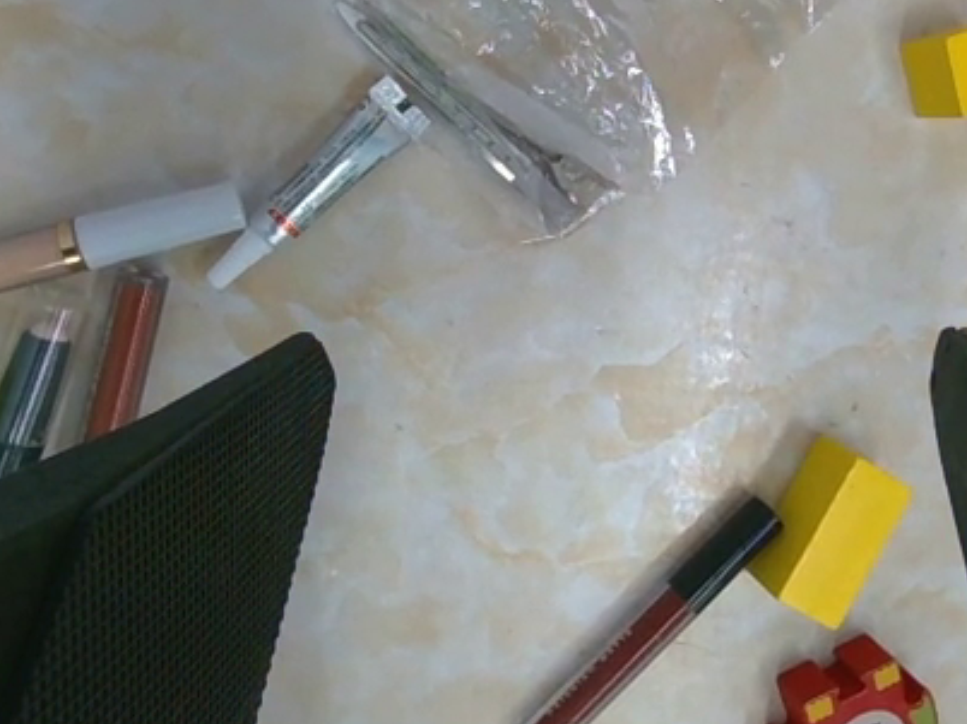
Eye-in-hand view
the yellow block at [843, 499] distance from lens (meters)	0.314
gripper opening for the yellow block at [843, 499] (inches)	1.3
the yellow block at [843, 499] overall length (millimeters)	49
